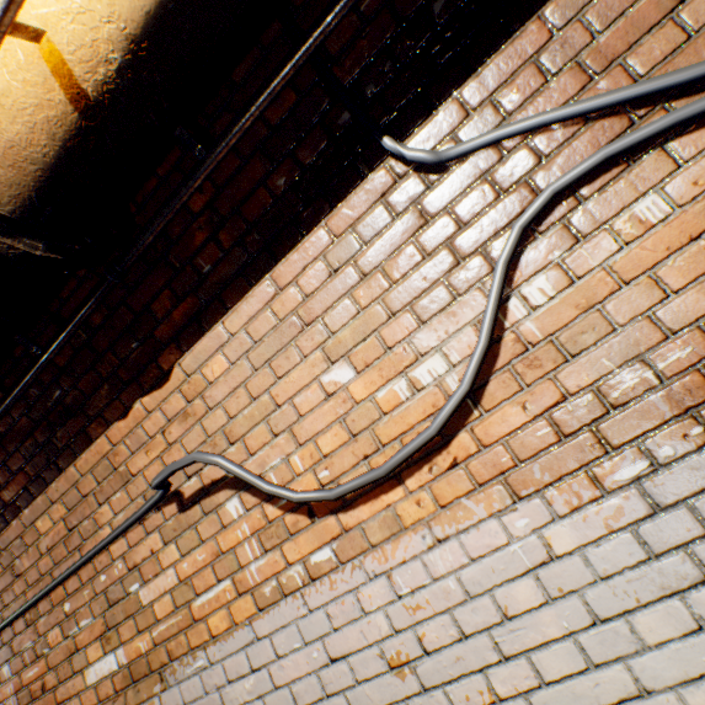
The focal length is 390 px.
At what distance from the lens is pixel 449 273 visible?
1.36 meters

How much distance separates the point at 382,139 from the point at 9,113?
1.00m

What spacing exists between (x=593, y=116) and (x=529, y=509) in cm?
122

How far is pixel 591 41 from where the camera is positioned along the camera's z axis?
1.16 m

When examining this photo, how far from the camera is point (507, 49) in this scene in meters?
1.23

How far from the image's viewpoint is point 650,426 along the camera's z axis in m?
1.08

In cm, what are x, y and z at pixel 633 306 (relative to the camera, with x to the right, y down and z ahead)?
(82, -13, 112)

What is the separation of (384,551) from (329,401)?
0.58 m

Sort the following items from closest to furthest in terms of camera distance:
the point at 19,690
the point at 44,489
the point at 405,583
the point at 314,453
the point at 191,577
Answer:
the point at 405,583 < the point at 314,453 < the point at 191,577 < the point at 44,489 < the point at 19,690

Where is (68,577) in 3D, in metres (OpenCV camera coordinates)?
(-1.56, 1.24, 2.23)

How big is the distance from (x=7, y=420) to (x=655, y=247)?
9.88 ft

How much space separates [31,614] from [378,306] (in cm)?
281

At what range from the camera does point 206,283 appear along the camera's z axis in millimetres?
1708

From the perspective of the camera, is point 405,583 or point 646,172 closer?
point 646,172

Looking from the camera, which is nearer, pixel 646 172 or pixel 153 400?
pixel 646 172

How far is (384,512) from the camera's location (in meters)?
1.44

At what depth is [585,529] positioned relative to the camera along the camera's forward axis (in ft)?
3.73

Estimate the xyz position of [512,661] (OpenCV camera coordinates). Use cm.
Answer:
(49, 95, 120)

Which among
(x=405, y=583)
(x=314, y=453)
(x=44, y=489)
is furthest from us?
(x=44, y=489)

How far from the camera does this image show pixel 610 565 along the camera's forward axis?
110 cm

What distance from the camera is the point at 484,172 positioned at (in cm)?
130

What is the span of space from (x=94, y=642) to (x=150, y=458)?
3.65 ft
